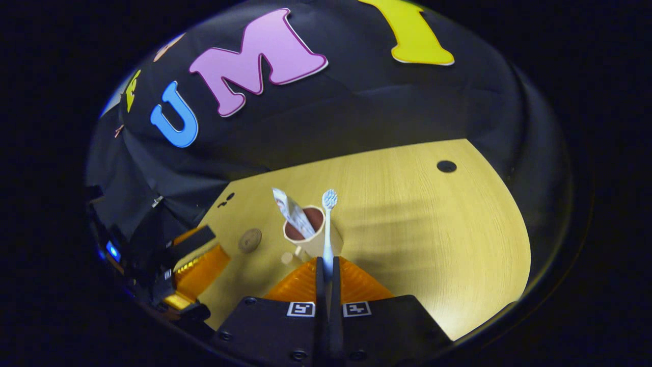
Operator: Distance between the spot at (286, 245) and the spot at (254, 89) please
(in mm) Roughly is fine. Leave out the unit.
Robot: 460
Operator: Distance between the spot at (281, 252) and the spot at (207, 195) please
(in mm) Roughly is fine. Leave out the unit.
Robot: 772
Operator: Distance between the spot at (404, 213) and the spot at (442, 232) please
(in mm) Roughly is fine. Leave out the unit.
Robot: 91
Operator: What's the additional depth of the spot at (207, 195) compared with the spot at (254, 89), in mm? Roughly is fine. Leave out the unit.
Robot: 469
